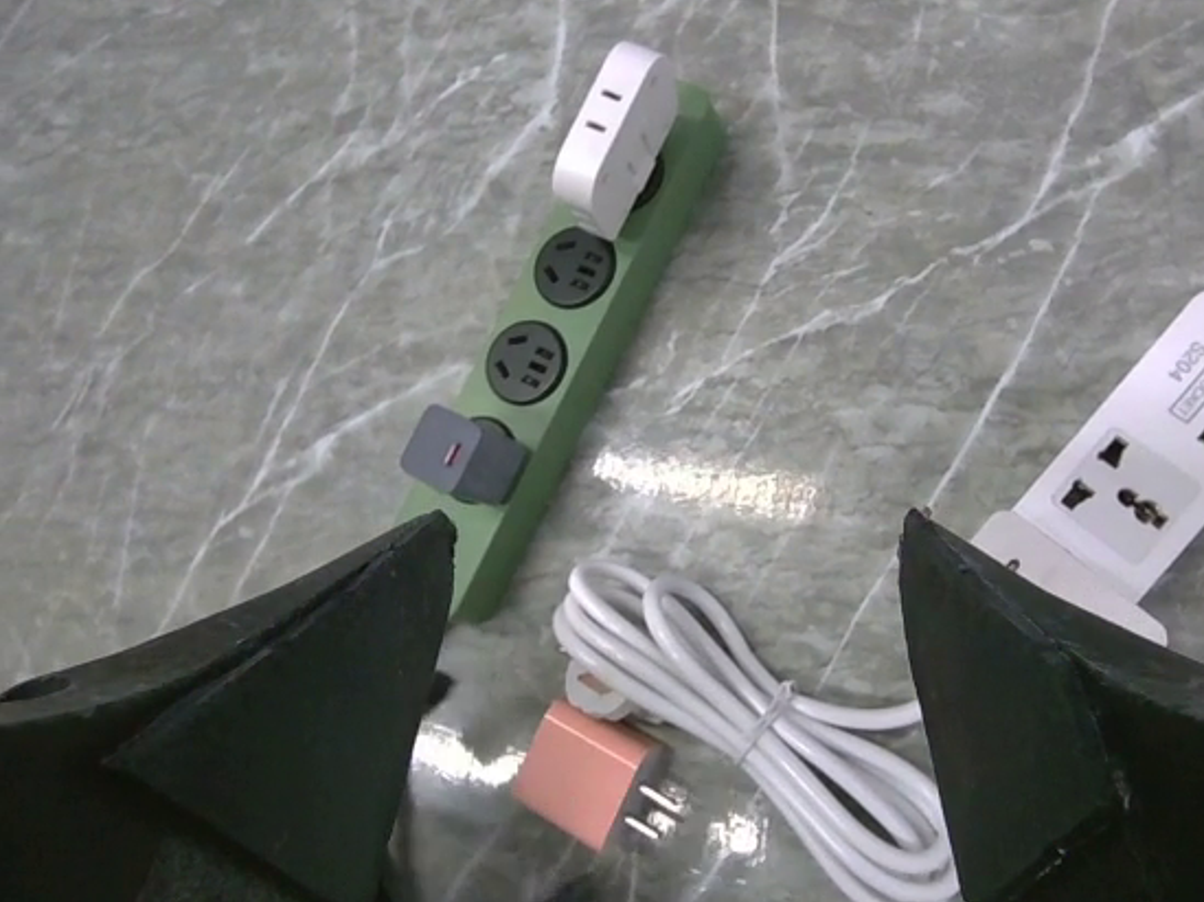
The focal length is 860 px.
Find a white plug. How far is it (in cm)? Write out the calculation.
Pixel: (623, 123)
Opposite edges: (577, 216), (659, 53)
Span in the image = √((659 − 577)² + (216 − 53)²) = 182 px
True span ≈ 6.5 cm
Distance = focal length × true span ÷ span in the image = 860 × 6.5 ÷ 182 = 30.7 cm
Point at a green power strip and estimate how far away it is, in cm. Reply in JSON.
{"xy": [496, 534], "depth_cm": 34.7}
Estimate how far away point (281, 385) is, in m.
0.428
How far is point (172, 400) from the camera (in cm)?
44.6
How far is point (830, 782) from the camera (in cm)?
29.7
